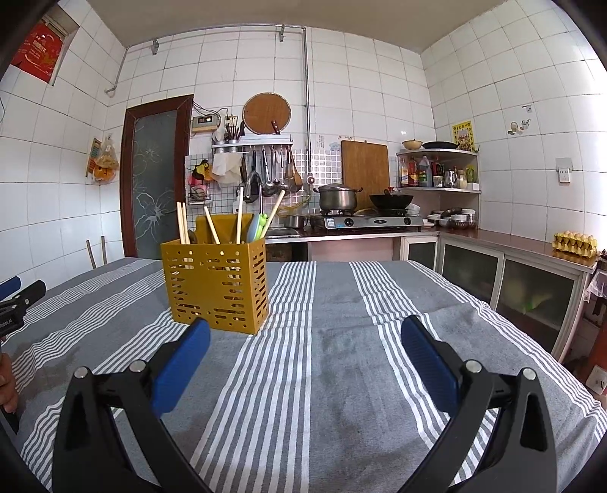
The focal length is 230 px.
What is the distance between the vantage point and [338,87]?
163.2 cm

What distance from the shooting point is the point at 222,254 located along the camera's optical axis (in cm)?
29.7

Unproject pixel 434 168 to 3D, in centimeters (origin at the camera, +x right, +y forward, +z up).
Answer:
(111.4, 168.2, 69.0)

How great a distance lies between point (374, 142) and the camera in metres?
1.78

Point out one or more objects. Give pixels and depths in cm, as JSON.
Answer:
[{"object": "striped cloth", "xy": [341, 341], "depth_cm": 27.7}, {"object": "holder carried wooden chopsticks", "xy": [183, 224], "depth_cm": 36.7}]

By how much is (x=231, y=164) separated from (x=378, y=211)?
3.533ft

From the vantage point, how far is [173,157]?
148.7 cm

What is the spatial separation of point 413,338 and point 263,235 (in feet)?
0.96

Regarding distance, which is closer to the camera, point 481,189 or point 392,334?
point 392,334

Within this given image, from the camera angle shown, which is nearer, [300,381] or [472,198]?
[300,381]

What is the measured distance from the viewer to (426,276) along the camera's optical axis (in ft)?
1.60

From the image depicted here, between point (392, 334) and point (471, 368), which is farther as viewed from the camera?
point (392, 334)

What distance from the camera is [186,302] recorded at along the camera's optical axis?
0.32 meters

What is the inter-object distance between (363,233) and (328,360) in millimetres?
1096

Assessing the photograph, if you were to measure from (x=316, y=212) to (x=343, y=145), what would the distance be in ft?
1.96

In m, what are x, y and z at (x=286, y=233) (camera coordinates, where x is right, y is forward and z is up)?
(-0.105, 1.379, 0.092)

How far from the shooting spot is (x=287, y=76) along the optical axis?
1531mm

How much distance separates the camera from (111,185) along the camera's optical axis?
1.39 meters
